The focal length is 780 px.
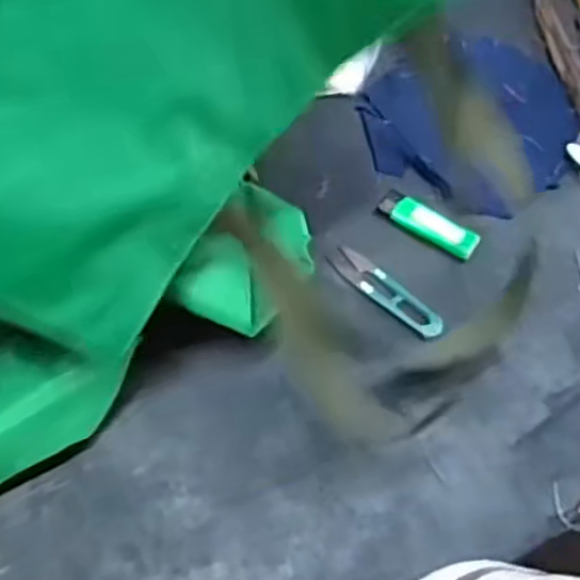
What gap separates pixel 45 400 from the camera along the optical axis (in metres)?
0.504

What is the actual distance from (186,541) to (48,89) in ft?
0.988

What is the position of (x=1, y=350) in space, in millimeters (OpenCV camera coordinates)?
(-200, 41, 537)

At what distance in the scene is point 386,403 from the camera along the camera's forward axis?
561 mm

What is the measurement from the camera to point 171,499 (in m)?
0.533

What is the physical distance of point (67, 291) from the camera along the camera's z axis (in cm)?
46.2

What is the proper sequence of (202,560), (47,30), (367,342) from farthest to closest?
1. (367,342)
2. (202,560)
3. (47,30)

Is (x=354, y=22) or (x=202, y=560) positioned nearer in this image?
(x=354, y=22)

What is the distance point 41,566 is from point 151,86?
12.50 inches

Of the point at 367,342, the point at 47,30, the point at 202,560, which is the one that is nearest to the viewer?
the point at 47,30

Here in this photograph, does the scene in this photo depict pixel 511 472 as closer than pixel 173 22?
No

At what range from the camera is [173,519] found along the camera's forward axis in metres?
0.527

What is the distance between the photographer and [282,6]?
413 millimetres

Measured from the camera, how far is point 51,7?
0.391m

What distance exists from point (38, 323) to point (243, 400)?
0.161 m

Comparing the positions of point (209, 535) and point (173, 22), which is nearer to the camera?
point (173, 22)

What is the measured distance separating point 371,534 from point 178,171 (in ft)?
0.888

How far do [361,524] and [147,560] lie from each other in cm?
14.3

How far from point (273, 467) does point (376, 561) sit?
9.0cm

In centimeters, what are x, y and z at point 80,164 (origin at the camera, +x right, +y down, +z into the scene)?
(-11.9, -7.1, 43.5)

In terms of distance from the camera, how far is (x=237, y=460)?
21.32 inches

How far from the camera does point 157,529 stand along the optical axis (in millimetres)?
524

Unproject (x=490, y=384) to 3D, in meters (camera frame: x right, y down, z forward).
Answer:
(0.143, 0.066, 0.569)
